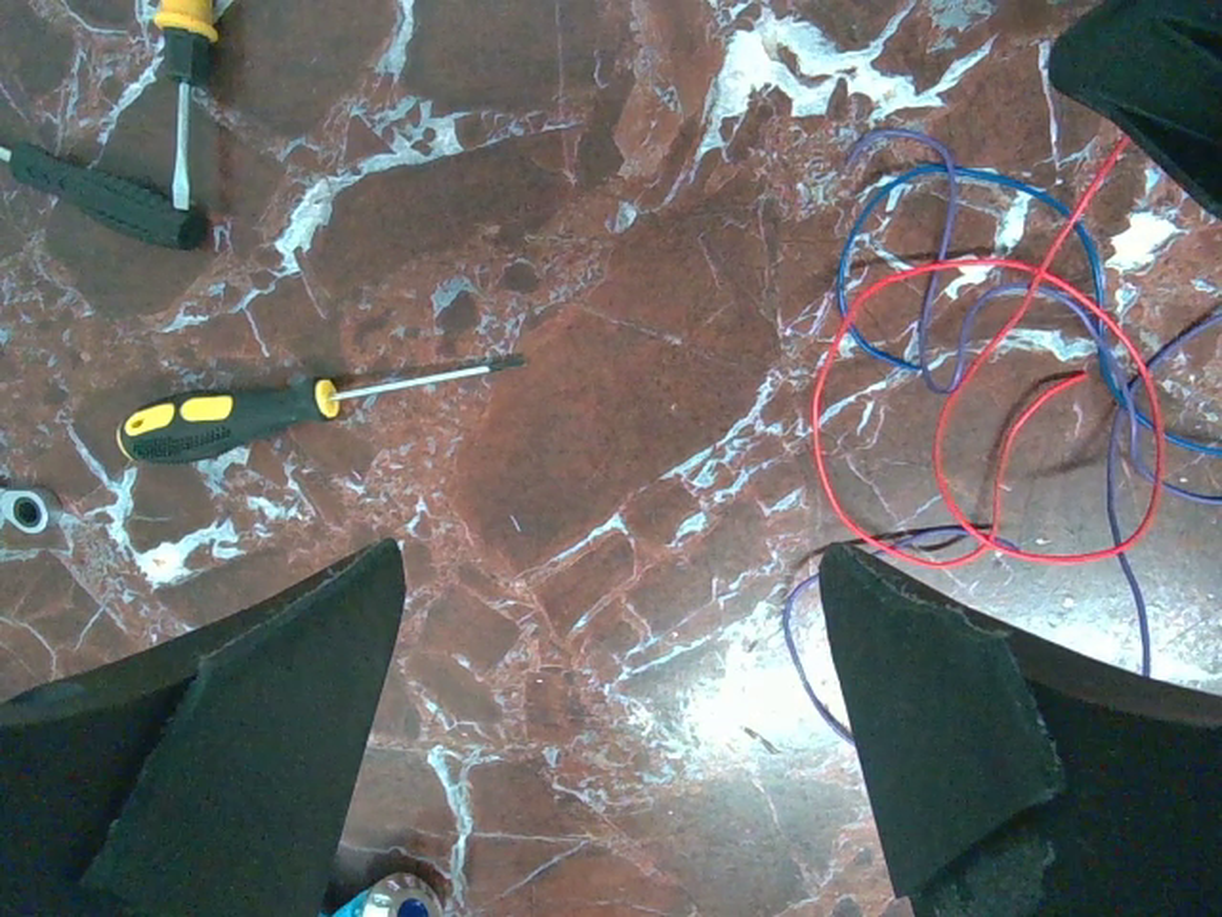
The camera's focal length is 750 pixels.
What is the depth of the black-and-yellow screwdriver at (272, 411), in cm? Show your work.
Real size ≈ 14.7 cm
Endpoints: (118, 440), (501, 370)
Size in the image = √((501 - 118)² + (440 - 370)²) = 389 px
Depth = focal length × real size / size in the image = 750 × 14.7 / 389 = 28.3 cm
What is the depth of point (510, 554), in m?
0.288
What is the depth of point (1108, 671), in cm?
8.3
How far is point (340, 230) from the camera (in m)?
0.275
